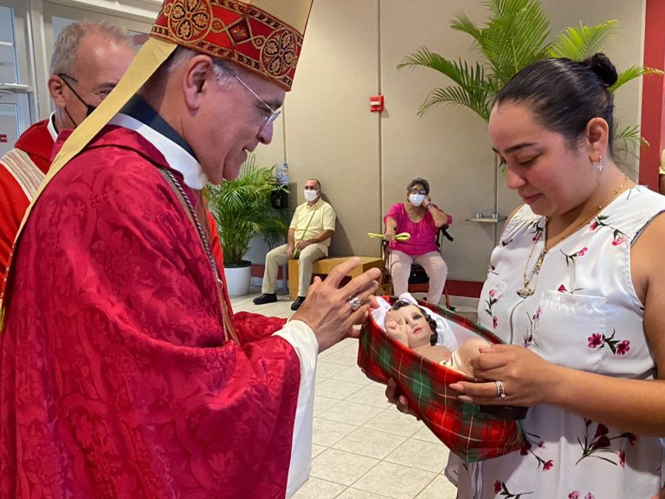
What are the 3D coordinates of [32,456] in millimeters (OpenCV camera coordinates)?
(-452, 312, 965)

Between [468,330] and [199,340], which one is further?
[468,330]

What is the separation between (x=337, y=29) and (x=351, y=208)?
1.95 metres

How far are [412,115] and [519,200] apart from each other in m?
1.43

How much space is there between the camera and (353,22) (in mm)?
6805

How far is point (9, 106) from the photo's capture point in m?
6.16

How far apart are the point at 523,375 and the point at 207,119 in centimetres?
70

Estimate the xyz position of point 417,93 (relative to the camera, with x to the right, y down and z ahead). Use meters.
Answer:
(0.88, -1.61, 6.47)

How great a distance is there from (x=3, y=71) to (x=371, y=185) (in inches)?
147

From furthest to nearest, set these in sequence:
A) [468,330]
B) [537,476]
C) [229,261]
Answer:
[229,261]
[468,330]
[537,476]

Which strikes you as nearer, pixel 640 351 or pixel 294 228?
pixel 640 351

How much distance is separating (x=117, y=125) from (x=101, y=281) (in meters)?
0.32

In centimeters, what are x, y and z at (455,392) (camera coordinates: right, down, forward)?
(21, 24, 107)

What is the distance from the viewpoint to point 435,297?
5903 millimetres

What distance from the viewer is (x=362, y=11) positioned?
6.75 m

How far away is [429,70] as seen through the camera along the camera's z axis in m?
6.37

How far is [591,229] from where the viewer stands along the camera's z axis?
1.12 meters

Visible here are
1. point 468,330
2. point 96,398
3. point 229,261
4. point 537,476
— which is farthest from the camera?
point 229,261

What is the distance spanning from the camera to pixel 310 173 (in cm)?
729

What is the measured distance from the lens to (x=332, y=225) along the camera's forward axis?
684 centimetres

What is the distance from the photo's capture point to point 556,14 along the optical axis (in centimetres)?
566

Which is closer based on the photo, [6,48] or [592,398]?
[592,398]

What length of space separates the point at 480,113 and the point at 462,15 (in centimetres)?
126
